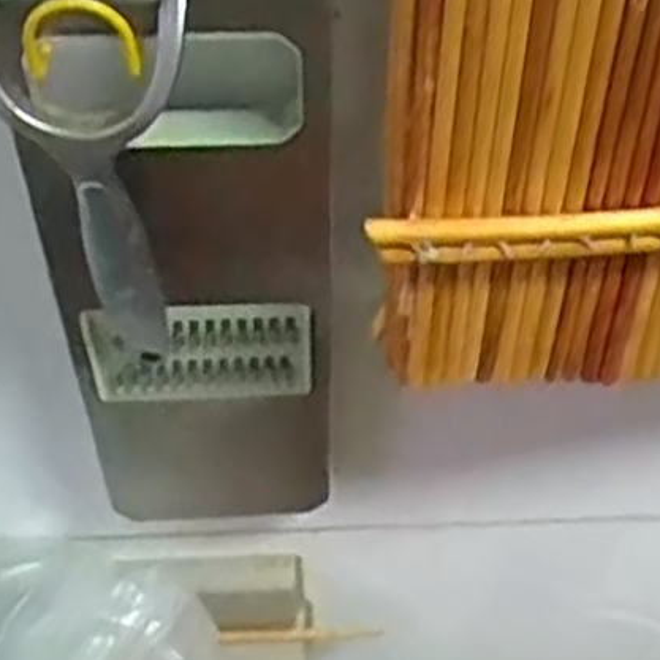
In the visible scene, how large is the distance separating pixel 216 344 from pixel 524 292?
130 millimetres

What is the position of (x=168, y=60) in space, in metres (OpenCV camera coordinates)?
(-0.044, -0.074, 0.316)

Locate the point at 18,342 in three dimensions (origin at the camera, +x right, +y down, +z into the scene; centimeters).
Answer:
(-12.8, 0.5, 47.0)

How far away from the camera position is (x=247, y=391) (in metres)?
0.455

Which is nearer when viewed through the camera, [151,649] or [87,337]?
[87,337]

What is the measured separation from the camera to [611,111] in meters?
0.315

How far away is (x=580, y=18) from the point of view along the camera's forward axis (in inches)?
11.62

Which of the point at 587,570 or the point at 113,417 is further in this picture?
the point at 587,570

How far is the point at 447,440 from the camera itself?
509mm

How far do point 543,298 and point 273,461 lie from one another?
0.590ft

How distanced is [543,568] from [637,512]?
0.297 feet

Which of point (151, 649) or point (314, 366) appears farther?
point (151, 649)

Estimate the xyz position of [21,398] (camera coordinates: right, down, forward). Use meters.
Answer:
(-0.133, 0.030, 0.494)

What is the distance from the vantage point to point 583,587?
66.8 centimetres

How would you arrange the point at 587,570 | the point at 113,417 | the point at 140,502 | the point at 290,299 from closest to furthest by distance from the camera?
the point at 290,299 < the point at 113,417 < the point at 140,502 < the point at 587,570

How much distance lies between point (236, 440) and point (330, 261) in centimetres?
11.3

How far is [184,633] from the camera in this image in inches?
21.11

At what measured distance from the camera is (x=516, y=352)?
1.239 ft

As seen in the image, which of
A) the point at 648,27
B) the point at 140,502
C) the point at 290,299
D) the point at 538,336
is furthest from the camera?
the point at 140,502

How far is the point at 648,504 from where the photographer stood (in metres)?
0.568

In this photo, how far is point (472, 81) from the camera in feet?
1.013

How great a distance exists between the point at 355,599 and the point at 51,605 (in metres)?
0.234

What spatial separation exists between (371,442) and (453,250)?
0.180 m
